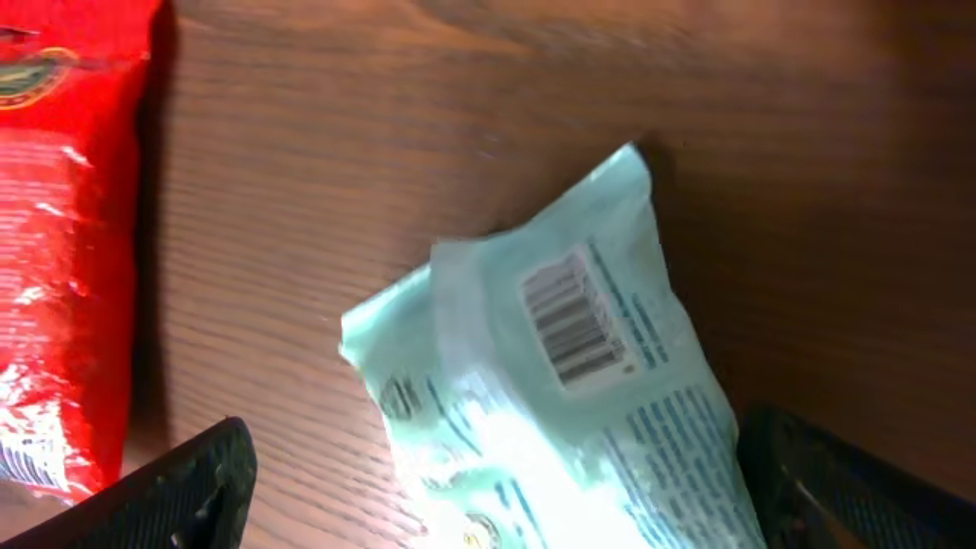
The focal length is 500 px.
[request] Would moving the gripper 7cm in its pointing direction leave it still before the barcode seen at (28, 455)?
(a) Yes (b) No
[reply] (b) No
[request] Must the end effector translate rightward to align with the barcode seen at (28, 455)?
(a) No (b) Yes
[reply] (a) No
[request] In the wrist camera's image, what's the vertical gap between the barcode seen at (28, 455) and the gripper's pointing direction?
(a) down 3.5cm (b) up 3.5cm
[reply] (a) down 3.5cm
